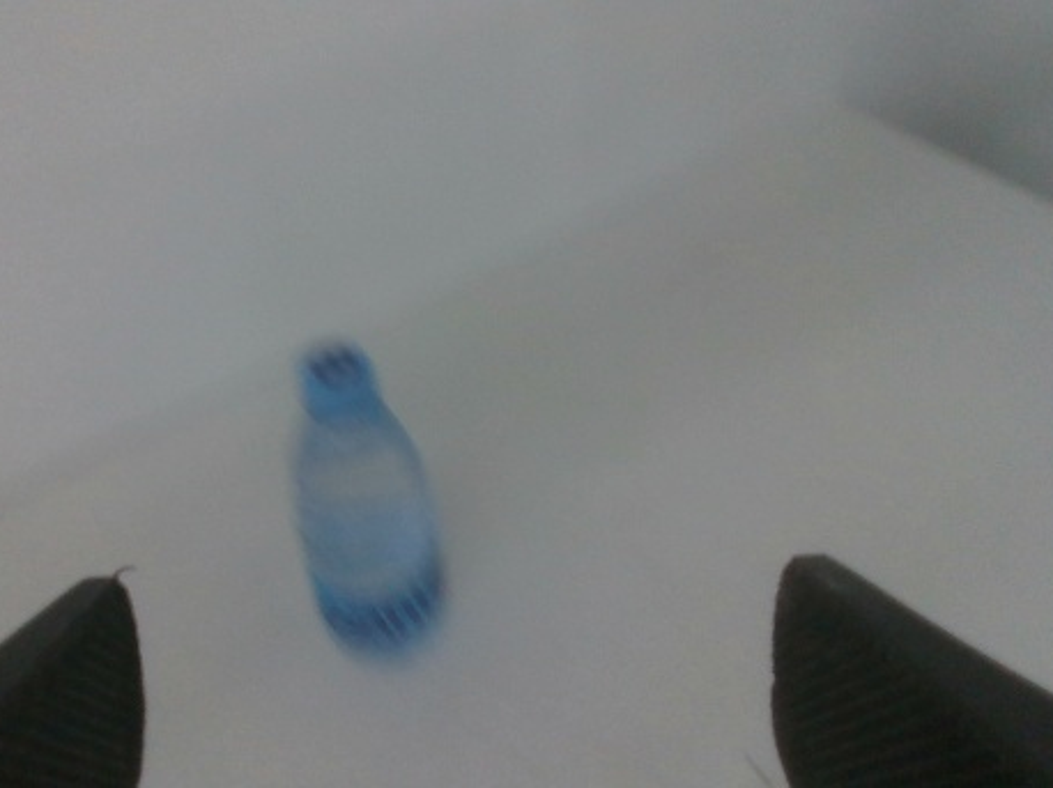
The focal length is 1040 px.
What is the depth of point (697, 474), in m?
0.58
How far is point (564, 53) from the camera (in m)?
0.66
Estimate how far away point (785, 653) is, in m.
0.12
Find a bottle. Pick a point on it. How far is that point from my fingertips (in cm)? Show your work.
Where the fingertips would meet: pixel (469, 630), depth ~ 11.9 cm
Bottle: pixel (366, 600), depth ~ 45.7 cm
Forward = object depth - fingertip depth = 45.7 - 11.9 = 33.8 cm
Right of the fingertips ~ -3.5 cm
Down from the fingertips ~ 6.8 cm
Total distance = sqrt(forward**2 + right**2 + down**2) = sqrt(33.8**2 + (-3.5)**2 + 6.8**2) = 34.7 cm
